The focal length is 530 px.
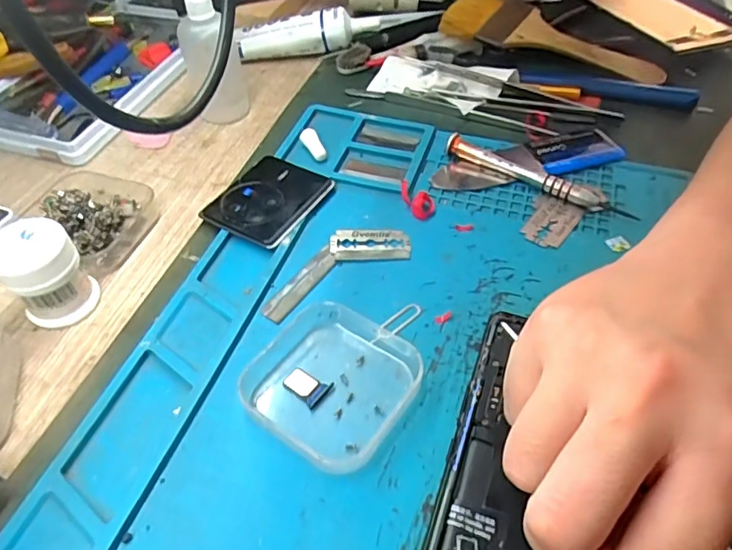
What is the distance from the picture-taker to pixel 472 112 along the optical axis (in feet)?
1.181

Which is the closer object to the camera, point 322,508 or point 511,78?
point 322,508

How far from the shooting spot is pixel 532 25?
0.396 metres

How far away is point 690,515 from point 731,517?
0.010 metres

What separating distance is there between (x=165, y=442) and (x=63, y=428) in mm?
47

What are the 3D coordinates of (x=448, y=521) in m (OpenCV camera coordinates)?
(0.029, 0.087, 0.186)

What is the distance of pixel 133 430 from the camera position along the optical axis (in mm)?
217

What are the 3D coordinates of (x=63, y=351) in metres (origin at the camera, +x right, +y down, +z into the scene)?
(-0.142, 0.036, 0.250)

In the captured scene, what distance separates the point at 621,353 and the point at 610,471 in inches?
1.33

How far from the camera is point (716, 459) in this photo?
0.140 meters

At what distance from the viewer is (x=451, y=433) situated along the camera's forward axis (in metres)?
0.215

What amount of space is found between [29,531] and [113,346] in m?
0.084

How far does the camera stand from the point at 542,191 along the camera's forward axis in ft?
1.008

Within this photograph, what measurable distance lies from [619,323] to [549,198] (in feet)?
0.503

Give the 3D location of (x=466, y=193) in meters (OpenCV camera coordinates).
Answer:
(0.058, -0.047, 0.311)

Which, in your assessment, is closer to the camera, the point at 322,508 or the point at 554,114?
the point at 322,508

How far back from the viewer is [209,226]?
0.294m

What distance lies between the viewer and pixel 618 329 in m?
0.162

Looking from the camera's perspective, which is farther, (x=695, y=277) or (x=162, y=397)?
(x=162, y=397)

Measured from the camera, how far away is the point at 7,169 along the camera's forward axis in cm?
34.4

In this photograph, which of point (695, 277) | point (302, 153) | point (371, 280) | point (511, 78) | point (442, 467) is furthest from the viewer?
point (511, 78)

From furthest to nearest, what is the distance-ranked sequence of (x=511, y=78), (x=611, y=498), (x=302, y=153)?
(x=511, y=78), (x=302, y=153), (x=611, y=498)

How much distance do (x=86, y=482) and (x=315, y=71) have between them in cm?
31.6
